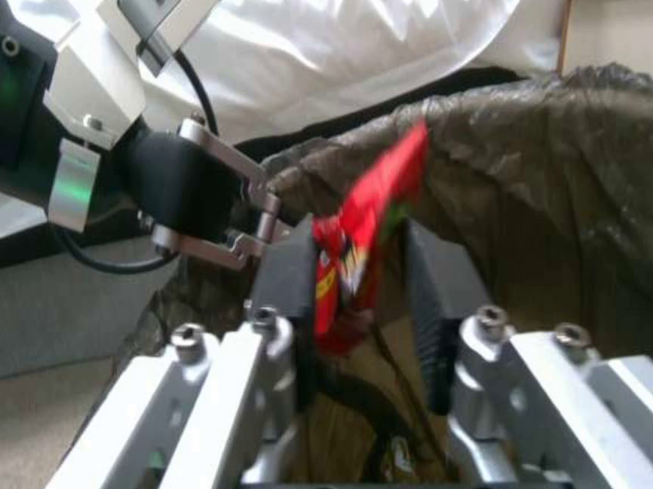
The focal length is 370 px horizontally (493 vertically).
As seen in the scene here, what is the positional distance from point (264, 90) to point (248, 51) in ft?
0.165

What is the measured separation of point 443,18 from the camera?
0.645 m

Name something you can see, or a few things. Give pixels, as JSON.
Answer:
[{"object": "red wrapper", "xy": [360, 225]}]

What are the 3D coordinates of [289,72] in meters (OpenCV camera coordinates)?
(-0.061, -0.209, 0.588)

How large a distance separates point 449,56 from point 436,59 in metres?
0.028

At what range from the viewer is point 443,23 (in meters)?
0.648

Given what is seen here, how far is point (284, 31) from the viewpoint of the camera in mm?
571

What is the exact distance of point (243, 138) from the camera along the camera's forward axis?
2.018 feet

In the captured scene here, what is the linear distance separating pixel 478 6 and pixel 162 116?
563 mm

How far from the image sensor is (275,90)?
1.937 ft

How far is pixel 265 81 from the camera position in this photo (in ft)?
1.911

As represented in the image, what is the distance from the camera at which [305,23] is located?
1.881ft

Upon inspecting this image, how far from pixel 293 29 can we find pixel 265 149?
0.511 feet

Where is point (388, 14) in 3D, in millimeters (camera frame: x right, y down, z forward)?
(104, -291, 608)

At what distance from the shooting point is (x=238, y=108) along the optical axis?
582mm
